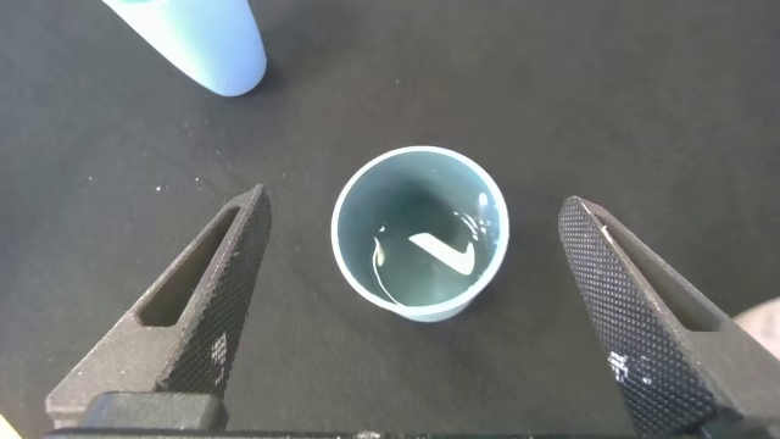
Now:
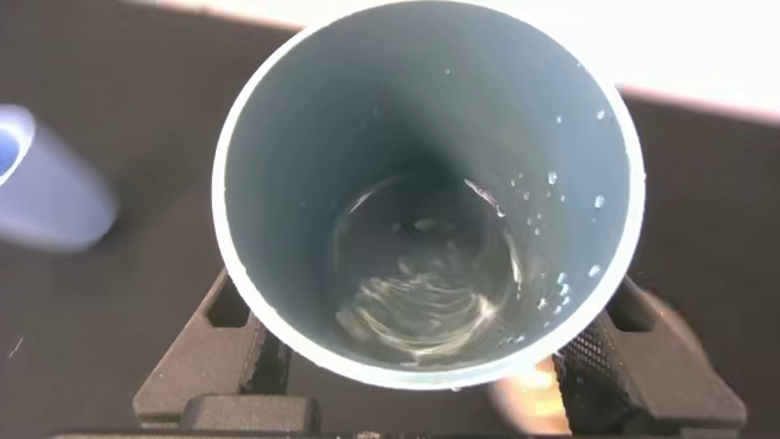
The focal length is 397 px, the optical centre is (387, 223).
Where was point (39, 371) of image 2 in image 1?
[178, 217]
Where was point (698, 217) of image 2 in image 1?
out of view
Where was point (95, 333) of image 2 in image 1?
[237, 192]
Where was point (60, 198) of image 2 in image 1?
[226, 28]
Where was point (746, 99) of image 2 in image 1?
out of view
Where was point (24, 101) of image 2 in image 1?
out of view
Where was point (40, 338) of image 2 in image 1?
[180, 184]
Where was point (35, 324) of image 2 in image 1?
[176, 169]
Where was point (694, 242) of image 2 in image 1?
out of view
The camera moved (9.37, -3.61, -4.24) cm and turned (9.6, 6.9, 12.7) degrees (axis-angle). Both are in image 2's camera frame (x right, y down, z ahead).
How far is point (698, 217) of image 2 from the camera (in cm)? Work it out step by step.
Same point in image 1: out of view, so can't triangulate
Depth ≈ 31.2 cm
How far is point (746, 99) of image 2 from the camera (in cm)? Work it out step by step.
Same point in image 1: out of view, so can't triangulate
Depth ≈ 35.3 cm
